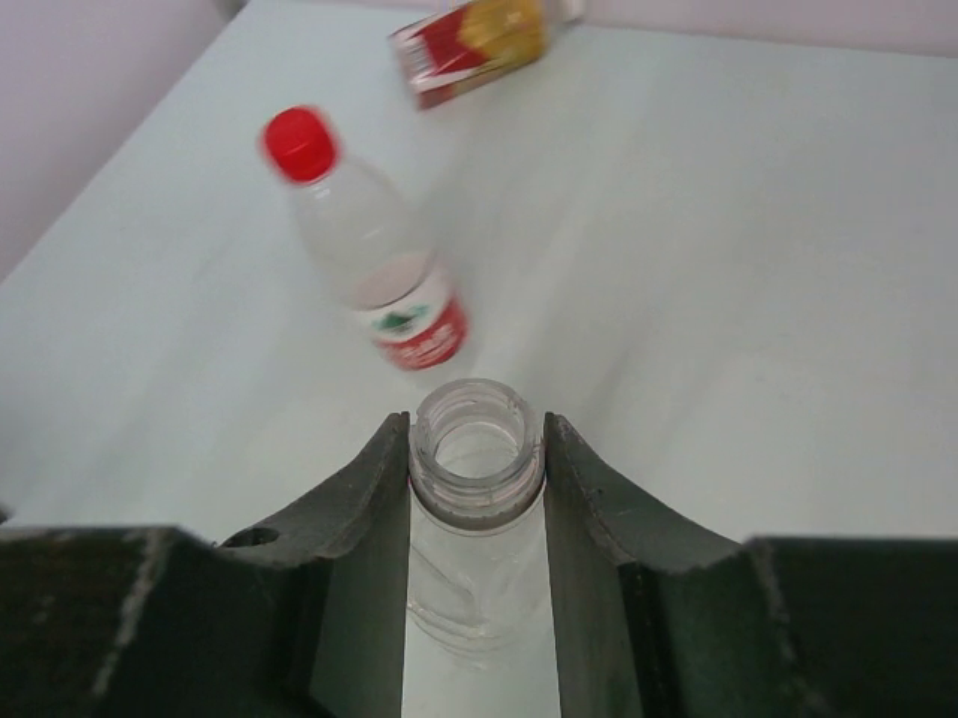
**Question:** Imagine wiping the image blank with a sideways stroke beginning at the right border. Does the red cap @ (297, 138) vanish ahead of the centre point? Answer in JSON.
**Answer:** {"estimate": "no"}

**Question:** If the ratio of the length of the red cap @ (297, 138) to the length of the bottle @ (383, 269) were reported as greater than 1, would that be an error? Answer in JSON.
**Answer:** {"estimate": "yes"}

